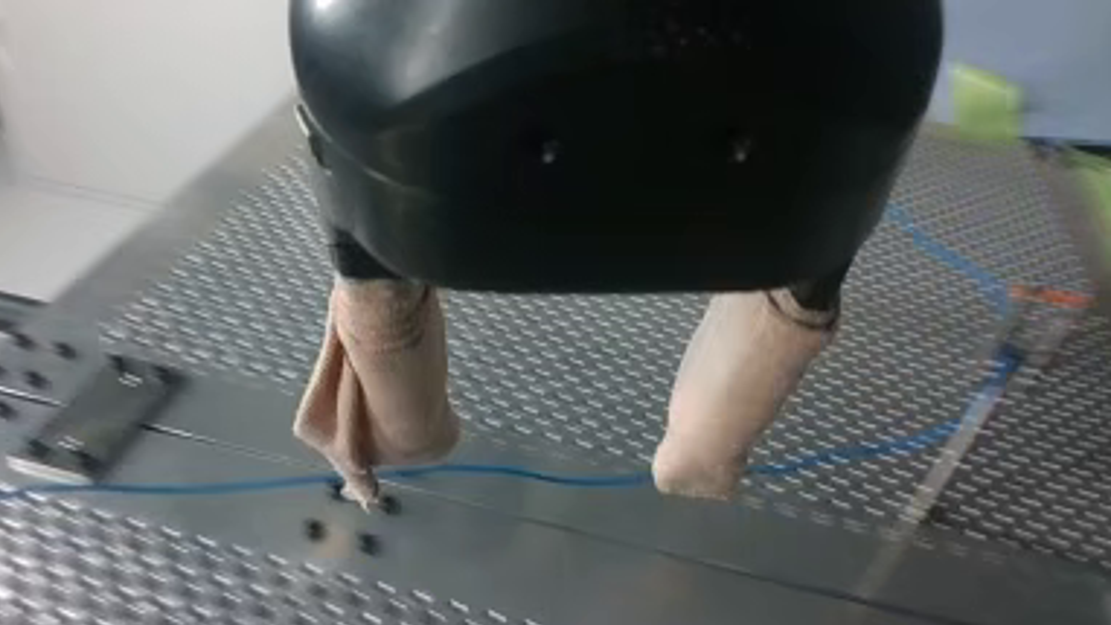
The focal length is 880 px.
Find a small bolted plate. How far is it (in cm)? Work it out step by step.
Pixel: (71, 452)
Edge pixels: (43, 476), (159, 366)
Size in the image = sqrt((159 - 43)**2 + (476 - 366)**2) = 160 px
Actual size ~ 9.8 cm
Distance from the camera = focal length * actual size / size in the image = 880 * 9.8 / 160 = 53.9 cm
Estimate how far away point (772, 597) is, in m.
0.479
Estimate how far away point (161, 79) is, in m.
1.718
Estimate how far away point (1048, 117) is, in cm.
102.5
